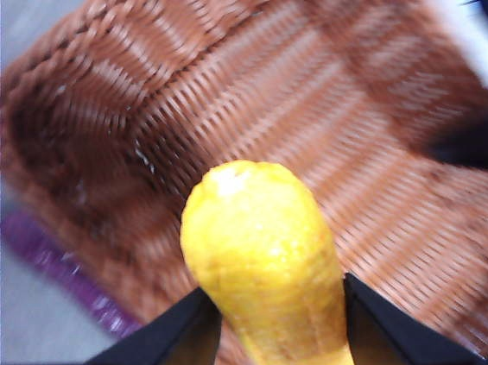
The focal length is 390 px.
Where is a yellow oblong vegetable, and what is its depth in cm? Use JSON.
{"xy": [263, 275], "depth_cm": 9.2}
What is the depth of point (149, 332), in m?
0.091
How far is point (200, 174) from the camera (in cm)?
24.5
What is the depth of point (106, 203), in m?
0.222
